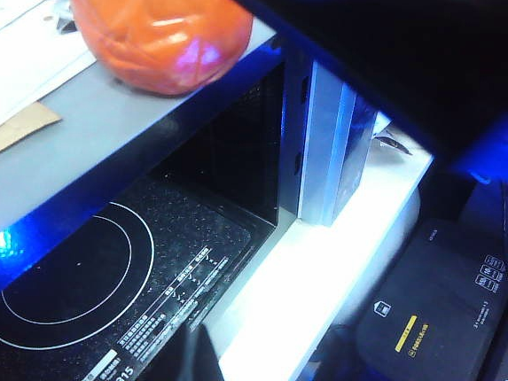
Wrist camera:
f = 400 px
Query: You're looking through the wrist camera. How would you move to aim straight at the orange at (161,21)?
Result: Left by 0.02m and up by 0.05m.
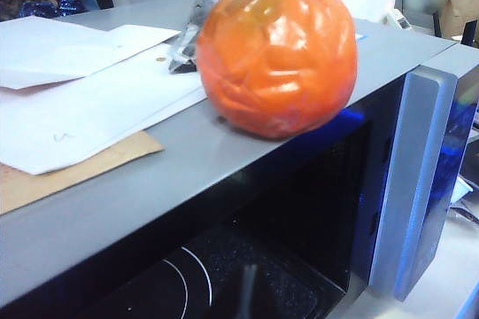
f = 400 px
Query: You're looking through the wrist camera. How would you move to aim straight at the orange at (277,55)?
Result: Right by 0.00m and up by 0.02m.
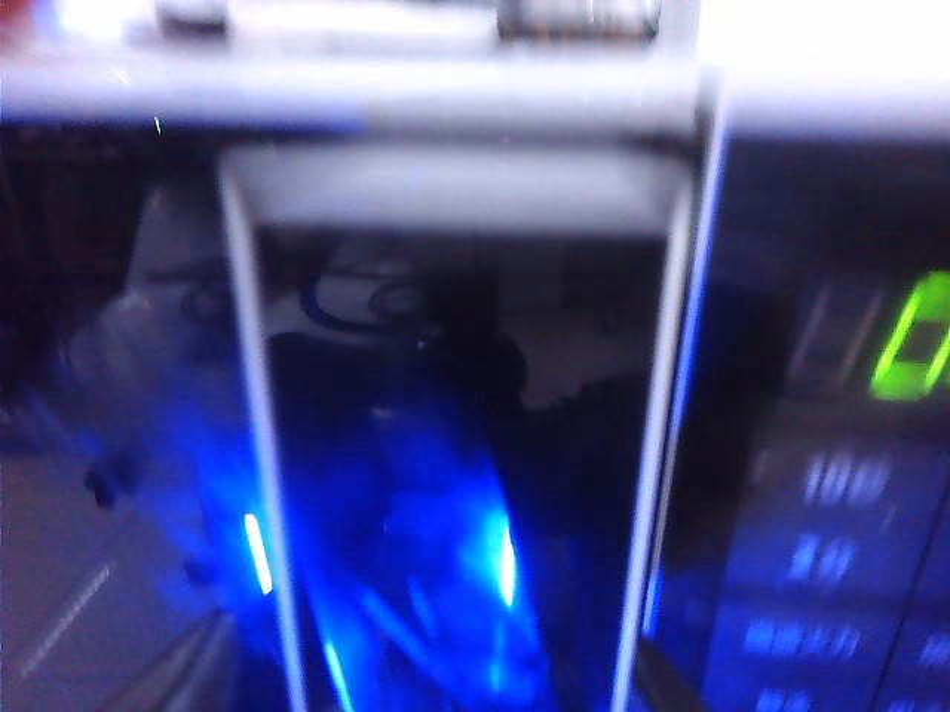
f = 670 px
Query: You're looking through the wrist camera. How would you move to aim straight at the green display at (913,338)?
Result: Right by 0.06m and up by 0.04m.
